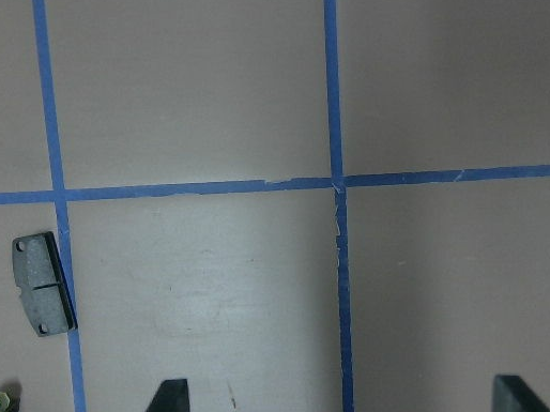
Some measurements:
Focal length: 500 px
If I'm looking through this camera, how far away is the point at (320, 142) (cm)? Format: JSON
Answer: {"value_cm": 42.2}
Distance from the point at (452, 0) to the point at (320, 142) (cm)? Format: JSON
Answer: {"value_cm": 15.9}
What's the spatial distance between the point at (18, 249) and the point at (151, 46) (cm)? Format: JSON
Answer: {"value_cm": 20.9}
